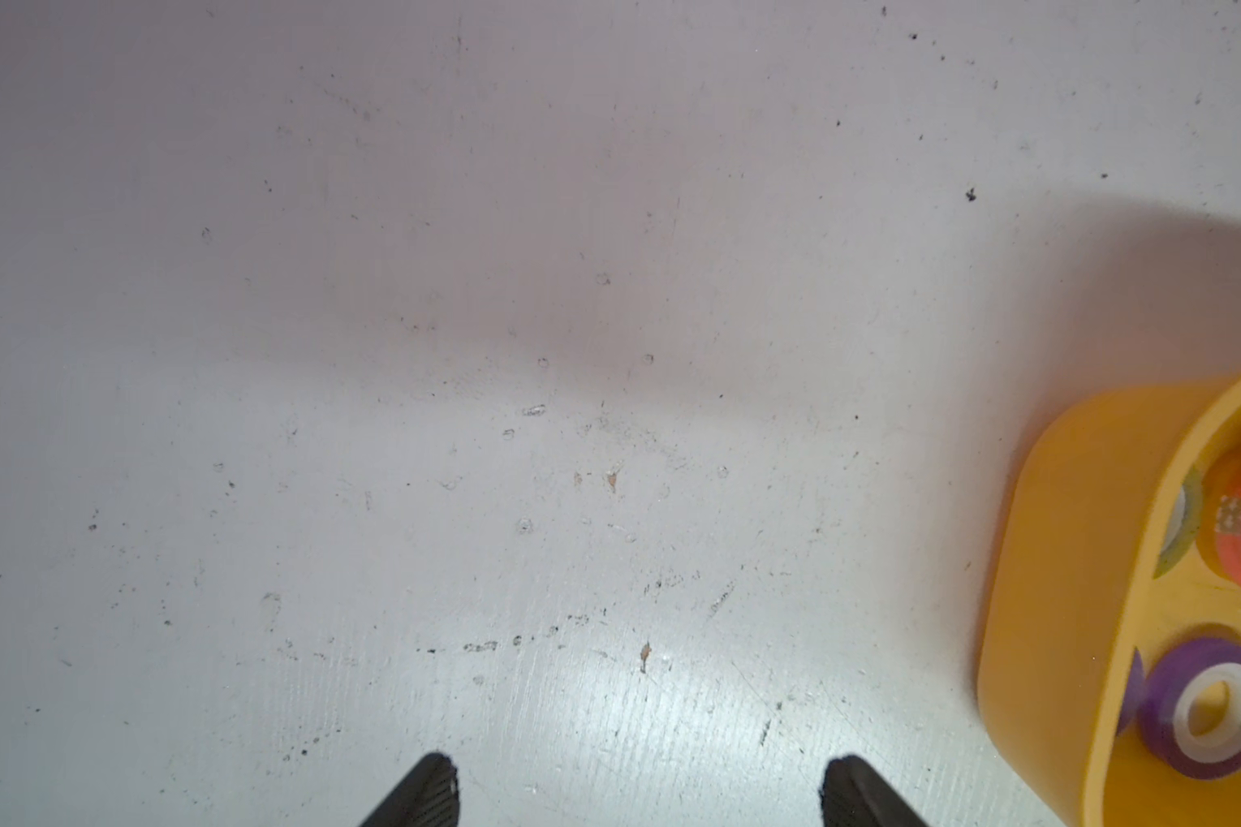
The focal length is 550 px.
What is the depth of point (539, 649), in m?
0.198
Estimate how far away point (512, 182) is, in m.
0.178
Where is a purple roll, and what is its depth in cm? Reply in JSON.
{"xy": [1211, 661], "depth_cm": 21.1}
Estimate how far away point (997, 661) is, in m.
0.198
